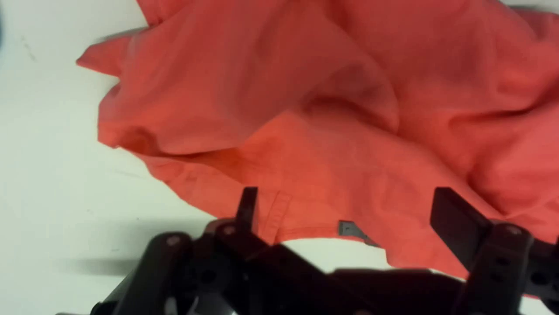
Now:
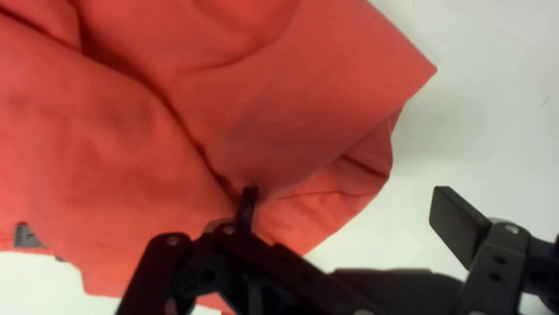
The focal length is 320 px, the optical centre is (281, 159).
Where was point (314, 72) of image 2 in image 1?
out of view
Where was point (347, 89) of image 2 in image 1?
out of view
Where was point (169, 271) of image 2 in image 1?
on the gripper
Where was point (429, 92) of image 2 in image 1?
out of view
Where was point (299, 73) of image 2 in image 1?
out of view
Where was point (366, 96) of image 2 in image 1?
out of view
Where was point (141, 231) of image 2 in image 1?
hidden
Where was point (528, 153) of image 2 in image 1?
out of view
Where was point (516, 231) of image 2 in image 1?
on the gripper
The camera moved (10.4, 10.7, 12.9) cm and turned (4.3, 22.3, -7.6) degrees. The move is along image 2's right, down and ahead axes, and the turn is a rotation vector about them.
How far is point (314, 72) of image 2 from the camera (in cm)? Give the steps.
Same point in image 1: out of view, so can't triangulate
Estimated depth ≈ 14.6 cm
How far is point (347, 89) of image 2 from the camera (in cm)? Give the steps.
Same point in image 1: out of view, so can't triangulate
Estimated depth ≈ 14.7 cm
